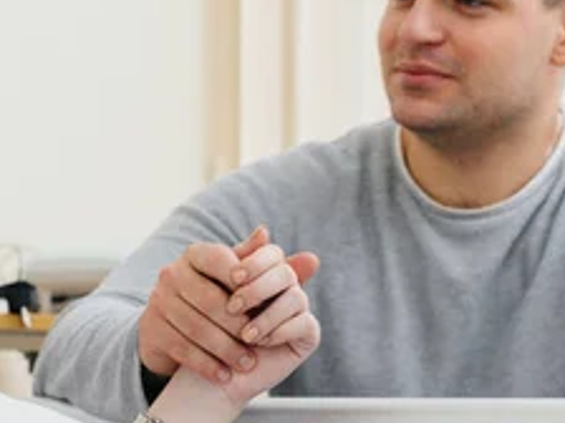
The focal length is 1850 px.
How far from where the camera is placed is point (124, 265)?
1924 mm

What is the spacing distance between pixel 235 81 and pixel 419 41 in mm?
1483

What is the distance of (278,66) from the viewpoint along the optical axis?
11.4 feet

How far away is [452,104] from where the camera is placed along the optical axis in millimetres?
1964

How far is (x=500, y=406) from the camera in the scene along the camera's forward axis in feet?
4.50

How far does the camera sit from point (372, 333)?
187 centimetres

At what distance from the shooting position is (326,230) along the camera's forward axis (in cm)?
193

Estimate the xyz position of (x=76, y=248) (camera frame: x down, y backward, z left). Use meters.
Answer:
(0.06, -3.19, 0.36)

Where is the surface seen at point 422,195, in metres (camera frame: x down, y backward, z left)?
(-0.02, -1.93, -0.14)

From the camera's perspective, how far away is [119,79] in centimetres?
338

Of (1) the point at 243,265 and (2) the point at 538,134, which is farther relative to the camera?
(2) the point at 538,134

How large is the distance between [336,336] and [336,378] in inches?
1.7

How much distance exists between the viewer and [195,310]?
1.53 meters

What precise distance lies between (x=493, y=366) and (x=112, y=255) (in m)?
1.09

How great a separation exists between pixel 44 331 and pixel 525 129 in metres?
0.91

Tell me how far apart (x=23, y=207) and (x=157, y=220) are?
29cm

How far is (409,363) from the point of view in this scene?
72.6 inches

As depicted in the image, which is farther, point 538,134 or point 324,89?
point 324,89

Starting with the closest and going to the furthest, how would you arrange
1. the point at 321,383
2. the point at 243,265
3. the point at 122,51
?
1. the point at 243,265
2. the point at 321,383
3. the point at 122,51

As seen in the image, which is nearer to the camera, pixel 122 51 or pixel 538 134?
pixel 538 134

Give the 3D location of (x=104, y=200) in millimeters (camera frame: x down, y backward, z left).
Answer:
(-21, -3322, 320)

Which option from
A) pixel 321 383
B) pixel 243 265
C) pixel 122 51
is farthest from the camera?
pixel 122 51

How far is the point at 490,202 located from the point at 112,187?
1502mm
